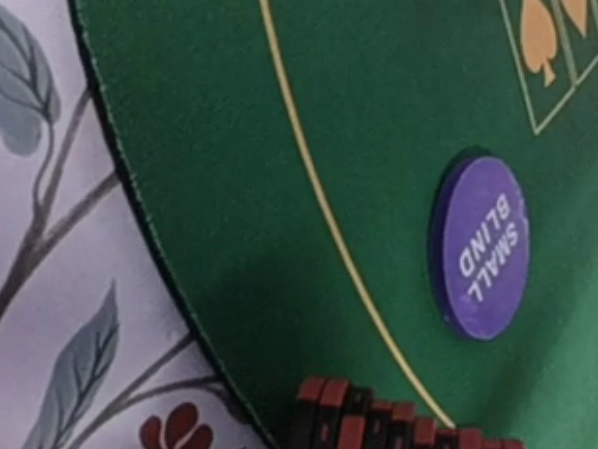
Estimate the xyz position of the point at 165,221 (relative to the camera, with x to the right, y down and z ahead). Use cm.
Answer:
(-2.0, 0.0, 9.7)

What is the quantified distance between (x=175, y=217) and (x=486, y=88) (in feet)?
0.34

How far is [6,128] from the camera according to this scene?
8.1 centimetres

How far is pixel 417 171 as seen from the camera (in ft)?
0.48

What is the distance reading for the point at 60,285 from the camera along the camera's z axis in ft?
0.29

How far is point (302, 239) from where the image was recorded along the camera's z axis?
11.9 centimetres

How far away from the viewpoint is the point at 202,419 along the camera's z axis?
104mm

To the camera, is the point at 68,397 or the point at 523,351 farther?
the point at 523,351

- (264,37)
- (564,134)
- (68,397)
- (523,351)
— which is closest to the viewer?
(68,397)

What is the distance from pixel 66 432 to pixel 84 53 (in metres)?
0.05

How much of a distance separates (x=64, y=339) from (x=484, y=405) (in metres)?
0.12

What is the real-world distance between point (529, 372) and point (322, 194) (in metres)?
0.11

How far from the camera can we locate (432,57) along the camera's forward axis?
5.91 inches

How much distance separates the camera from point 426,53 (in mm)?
148

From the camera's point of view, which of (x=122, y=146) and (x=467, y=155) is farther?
(x=467, y=155)

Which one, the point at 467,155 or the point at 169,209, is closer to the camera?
the point at 169,209

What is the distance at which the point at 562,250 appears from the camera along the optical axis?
0.683 ft

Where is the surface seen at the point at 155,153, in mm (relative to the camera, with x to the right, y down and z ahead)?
(-21, -10, 96)

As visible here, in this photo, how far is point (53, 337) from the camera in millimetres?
86

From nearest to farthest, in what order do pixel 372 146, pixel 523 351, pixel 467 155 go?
pixel 372 146, pixel 467 155, pixel 523 351

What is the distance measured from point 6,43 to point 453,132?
0.11 m

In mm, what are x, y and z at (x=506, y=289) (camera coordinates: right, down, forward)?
(55, 17, 168)

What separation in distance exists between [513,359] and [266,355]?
0.320 ft
